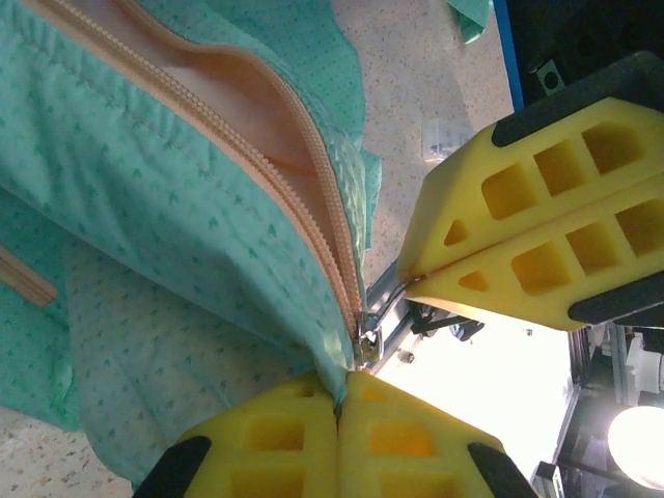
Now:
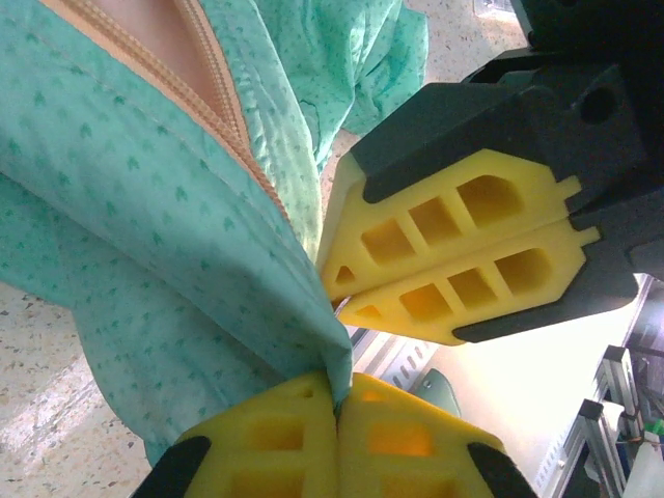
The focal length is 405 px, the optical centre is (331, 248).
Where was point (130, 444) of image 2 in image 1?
out of view
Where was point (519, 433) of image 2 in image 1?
out of view
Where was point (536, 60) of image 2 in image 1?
moved
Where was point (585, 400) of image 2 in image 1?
out of view
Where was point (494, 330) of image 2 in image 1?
moved
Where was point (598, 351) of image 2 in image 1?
[530, 467]
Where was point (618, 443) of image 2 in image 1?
out of view
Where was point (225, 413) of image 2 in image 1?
on the gripper
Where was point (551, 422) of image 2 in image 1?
out of view
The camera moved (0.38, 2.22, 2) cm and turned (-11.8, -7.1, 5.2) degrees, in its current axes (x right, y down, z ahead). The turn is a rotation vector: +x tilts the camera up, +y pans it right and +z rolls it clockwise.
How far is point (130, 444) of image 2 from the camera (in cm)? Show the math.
Same point in image 1: out of view, so can't triangulate
Depth by eye: about 20.8 cm
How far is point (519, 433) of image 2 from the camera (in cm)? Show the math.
Same point in image 1: out of view, so can't triangulate
Depth by eye: about 49.4 cm
